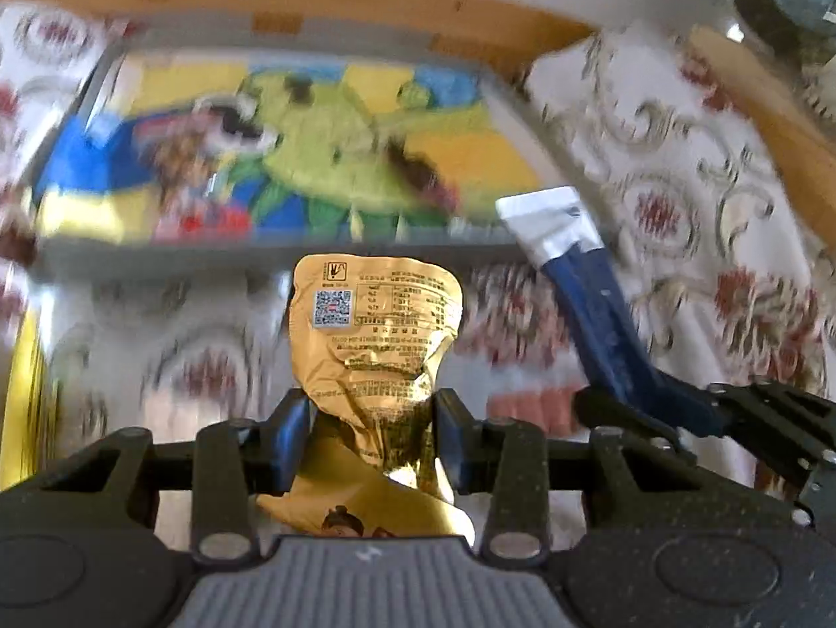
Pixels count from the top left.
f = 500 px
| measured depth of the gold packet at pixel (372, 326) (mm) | 156 |
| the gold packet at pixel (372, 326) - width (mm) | 46 |
